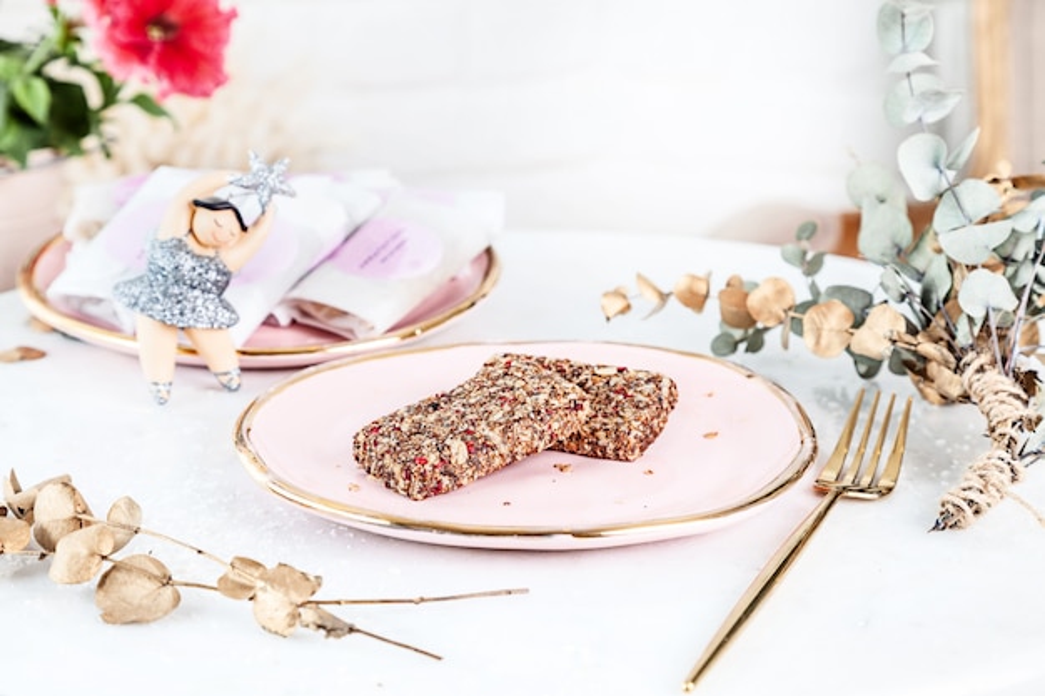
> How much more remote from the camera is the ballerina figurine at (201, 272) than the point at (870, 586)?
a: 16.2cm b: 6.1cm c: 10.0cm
a
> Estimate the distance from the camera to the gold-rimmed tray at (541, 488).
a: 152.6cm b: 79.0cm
b
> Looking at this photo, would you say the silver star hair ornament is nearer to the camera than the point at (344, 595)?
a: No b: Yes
a
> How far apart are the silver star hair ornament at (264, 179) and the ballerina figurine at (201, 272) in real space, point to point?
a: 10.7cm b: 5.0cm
b
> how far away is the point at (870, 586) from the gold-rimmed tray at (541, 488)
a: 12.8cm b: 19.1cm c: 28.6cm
a
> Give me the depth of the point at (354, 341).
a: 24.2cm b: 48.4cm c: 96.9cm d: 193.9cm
c
